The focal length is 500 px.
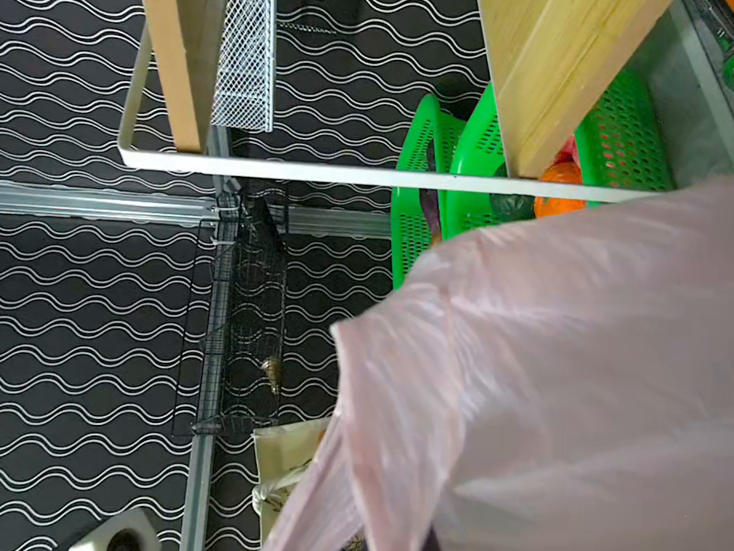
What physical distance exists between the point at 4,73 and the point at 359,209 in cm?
55.8

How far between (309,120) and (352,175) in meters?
0.547

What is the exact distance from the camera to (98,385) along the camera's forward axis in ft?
2.641

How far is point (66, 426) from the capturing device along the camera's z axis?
2.544ft

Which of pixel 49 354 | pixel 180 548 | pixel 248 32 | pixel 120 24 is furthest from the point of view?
pixel 49 354

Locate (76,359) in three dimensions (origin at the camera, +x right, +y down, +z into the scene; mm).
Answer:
(-442, 118, 814)

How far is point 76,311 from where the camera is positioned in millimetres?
843

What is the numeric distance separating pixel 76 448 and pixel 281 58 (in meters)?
0.594

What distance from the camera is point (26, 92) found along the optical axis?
71.8 cm

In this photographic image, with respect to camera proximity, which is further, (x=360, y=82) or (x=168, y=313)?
(x=168, y=313)

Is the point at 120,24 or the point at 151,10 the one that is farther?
the point at 120,24

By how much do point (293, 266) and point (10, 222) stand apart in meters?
0.470

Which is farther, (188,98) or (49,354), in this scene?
(49,354)

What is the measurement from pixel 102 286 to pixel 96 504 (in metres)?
0.312

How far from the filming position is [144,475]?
0.769 m

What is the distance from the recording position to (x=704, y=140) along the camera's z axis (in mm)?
327

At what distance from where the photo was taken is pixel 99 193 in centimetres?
90.8

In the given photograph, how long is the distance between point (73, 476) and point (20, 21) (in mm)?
566

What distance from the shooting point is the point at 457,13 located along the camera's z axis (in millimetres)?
588

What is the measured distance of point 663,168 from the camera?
34.8 cm

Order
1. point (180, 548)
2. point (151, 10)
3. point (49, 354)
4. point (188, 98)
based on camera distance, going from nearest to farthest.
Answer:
point (151, 10) < point (188, 98) < point (180, 548) < point (49, 354)

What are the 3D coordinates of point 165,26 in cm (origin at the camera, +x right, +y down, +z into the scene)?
(-7.0, -8.2, 17.7)

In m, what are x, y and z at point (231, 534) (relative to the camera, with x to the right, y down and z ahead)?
(-0.192, 0.348, 0.762)
